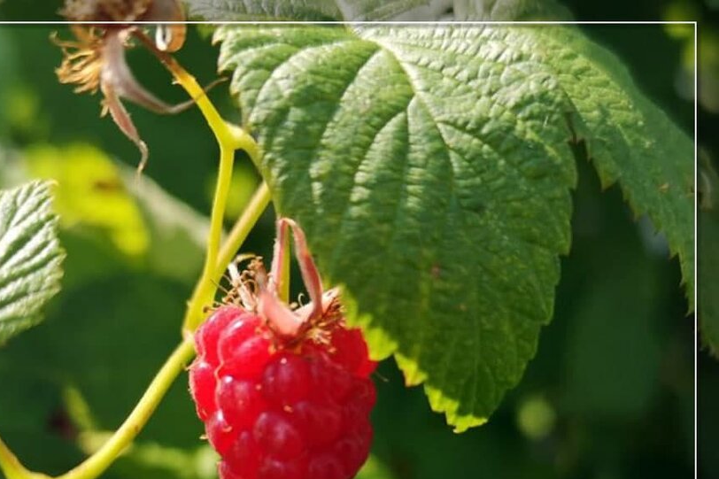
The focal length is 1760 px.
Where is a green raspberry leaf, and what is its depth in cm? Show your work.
Position in the image: (450, 177)
Endpoints: (220, 63), (689, 280)
Span in pixels = sqrt((689 - 220)^2 + (280 - 63)^2) = 517 px
True span ≈ 5.4 cm
Depth = focal length * true span / span in pixels = 1760 * 5.4 / 517 = 18.4 cm
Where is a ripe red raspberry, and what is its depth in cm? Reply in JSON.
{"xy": [282, 392], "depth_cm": 18.9}
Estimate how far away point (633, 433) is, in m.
0.300
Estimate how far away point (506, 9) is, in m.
0.212
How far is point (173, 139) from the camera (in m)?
0.268
